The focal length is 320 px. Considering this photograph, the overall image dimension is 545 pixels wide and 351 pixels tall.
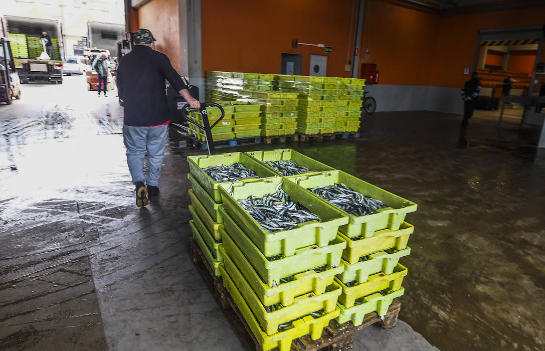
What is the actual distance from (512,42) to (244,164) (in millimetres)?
16696

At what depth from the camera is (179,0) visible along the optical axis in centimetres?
994

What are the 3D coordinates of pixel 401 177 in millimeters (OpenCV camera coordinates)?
(2349, 25, 6045)

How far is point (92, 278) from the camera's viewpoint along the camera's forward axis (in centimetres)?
279

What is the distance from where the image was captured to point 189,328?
2.30 m

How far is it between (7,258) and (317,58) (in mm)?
12295

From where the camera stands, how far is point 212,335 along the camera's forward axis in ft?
7.43

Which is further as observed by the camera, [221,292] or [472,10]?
[472,10]

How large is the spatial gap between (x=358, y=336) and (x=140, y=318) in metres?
1.57

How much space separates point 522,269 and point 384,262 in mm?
2073

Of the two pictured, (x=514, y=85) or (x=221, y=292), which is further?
(x=514, y=85)

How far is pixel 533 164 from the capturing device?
288 inches

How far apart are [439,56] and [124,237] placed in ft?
61.2

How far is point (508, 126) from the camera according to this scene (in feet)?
41.6

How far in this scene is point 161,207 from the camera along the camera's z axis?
4.23m

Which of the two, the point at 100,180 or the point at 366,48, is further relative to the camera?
the point at 366,48

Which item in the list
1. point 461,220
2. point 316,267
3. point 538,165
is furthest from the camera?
point 538,165

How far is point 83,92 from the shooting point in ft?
59.2

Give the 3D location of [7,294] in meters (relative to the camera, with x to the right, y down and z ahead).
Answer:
(-2.11, 0.95, 2.53)

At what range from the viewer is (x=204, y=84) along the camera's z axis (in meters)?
10.6

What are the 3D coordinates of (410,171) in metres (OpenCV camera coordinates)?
(2.67, -0.08, 6.43)

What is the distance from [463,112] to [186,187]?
1620 centimetres

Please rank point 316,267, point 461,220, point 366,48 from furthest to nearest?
point 366,48, point 461,220, point 316,267
